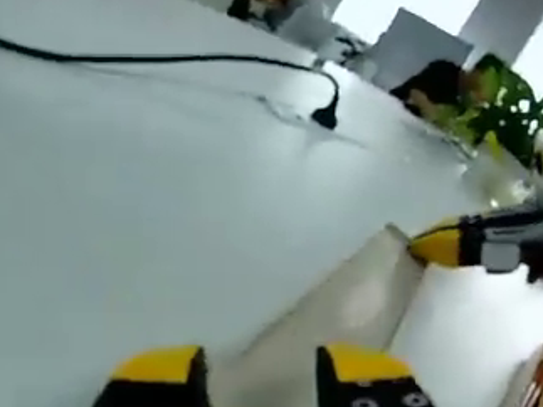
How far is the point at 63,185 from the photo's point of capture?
146 millimetres

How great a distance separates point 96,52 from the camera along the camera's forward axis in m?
0.273

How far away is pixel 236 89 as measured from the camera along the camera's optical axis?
0.373m

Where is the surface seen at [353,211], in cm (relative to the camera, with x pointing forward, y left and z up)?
(28.9, -6.9, -0.6)

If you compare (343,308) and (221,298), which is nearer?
(221,298)

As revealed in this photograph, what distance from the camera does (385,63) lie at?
259.2 cm

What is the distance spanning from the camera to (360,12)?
338.7 cm

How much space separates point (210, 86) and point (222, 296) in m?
0.256

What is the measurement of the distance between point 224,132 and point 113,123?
9.7 centimetres

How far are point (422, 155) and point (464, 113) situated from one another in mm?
289

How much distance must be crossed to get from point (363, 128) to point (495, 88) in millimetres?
575

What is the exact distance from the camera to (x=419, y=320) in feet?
0.703

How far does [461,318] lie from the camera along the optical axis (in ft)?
0.802

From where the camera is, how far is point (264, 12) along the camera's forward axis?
102.30 inches

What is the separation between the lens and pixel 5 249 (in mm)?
105

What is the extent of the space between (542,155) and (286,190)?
0.205 meters

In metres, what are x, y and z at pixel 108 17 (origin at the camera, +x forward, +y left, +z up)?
(0.371, 0.209, 0.237)

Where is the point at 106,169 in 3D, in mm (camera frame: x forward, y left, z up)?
(172, 87, 18)

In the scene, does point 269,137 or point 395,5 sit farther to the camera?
point 395,5

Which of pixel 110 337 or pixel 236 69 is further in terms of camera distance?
pixel 236 69

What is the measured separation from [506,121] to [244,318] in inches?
36.72

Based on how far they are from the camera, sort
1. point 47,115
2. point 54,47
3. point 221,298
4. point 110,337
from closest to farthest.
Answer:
point 110,337 < point 221,298 < point 47,115 < point 54,47

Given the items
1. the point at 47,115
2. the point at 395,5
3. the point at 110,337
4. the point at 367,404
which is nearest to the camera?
the point at 367,404
